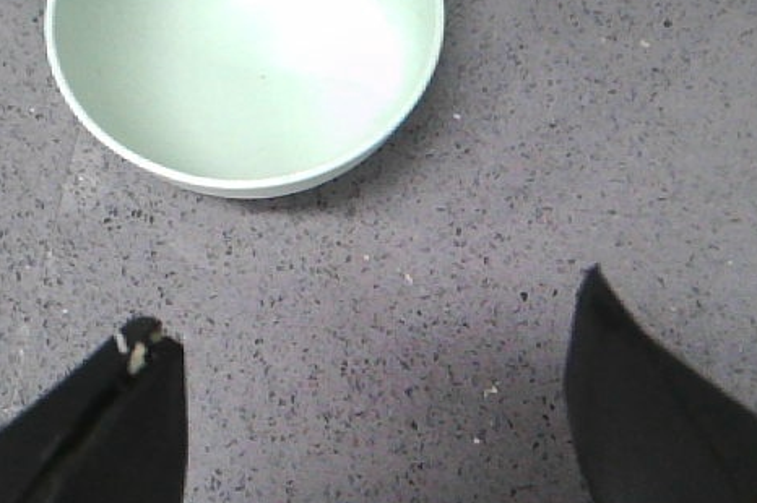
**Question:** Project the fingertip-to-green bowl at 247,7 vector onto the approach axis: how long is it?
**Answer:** That'd be 23.5 cm.

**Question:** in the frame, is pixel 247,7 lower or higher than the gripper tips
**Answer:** In the frame, pixel 247,7 appears higher than the gripper tips.

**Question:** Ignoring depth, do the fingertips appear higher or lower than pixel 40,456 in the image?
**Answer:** In the image, the fingertips appear higher than pixel 40,456.

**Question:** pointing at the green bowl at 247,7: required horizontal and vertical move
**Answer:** You'd go 5.0 cm left and 1.0 cm up.

